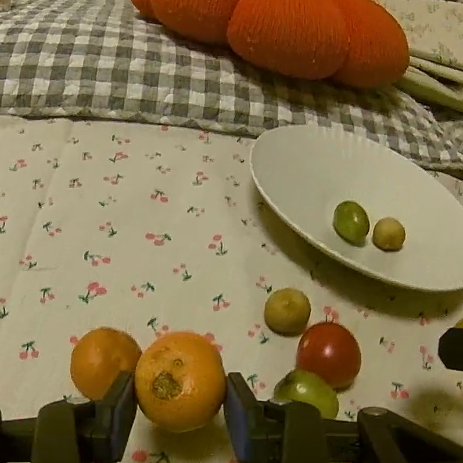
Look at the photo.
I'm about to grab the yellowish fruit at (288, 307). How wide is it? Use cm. 2.7
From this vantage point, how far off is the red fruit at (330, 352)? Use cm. 22.0
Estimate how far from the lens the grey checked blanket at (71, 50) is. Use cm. 38.6
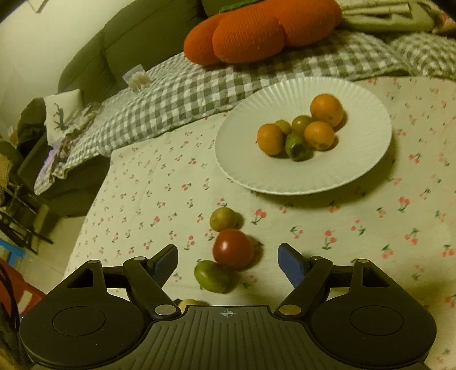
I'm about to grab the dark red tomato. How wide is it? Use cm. 3.8
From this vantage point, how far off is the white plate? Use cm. 18.8
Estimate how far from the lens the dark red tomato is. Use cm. 18.3
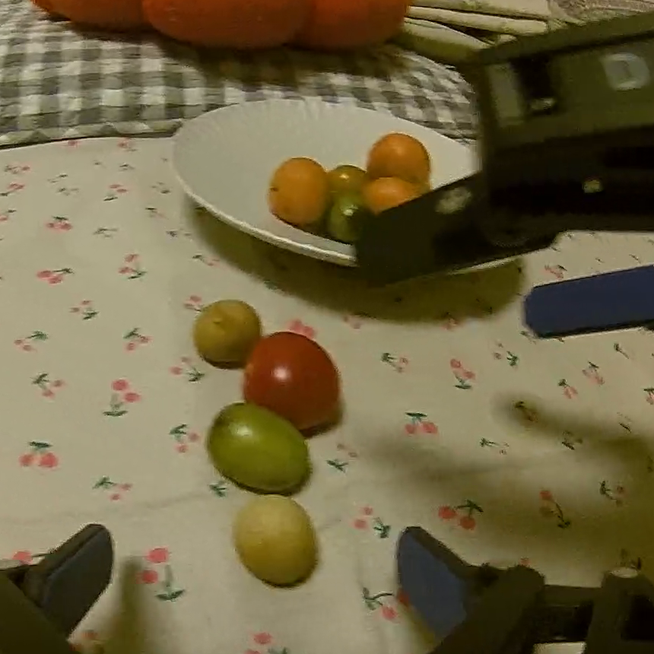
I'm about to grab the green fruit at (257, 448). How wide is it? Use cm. 3.7
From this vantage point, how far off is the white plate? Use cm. 32.3
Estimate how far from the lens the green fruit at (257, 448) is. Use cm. 18.7
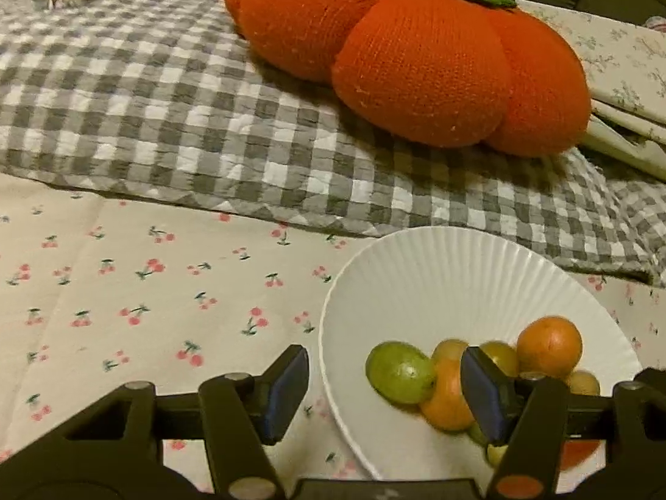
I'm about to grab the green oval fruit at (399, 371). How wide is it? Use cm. 3.4
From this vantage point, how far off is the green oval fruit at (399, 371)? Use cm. 20.8
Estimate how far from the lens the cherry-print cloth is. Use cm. 20.4
